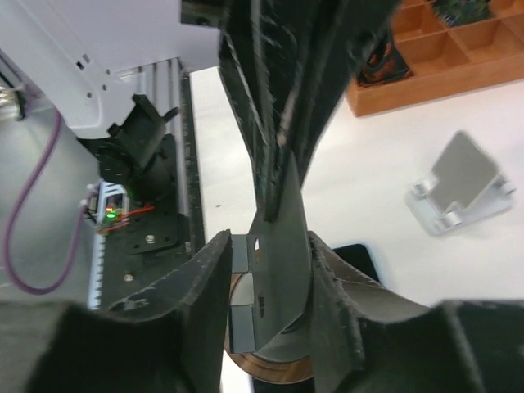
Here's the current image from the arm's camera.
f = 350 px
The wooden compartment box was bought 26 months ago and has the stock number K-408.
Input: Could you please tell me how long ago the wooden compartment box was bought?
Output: The wooden compartment box was bought 26 months ago.
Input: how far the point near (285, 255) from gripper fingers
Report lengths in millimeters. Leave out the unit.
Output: 12
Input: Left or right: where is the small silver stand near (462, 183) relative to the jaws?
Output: right
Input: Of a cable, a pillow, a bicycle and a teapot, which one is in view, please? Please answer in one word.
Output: Cable
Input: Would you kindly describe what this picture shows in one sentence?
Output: A black gripper is holding a grey, plate-like metal object over a white surface, with a wooden compartment box and a small silver stand nearby and some equipment with a purple cable on the left.
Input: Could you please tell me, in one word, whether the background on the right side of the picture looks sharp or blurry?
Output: Blurry
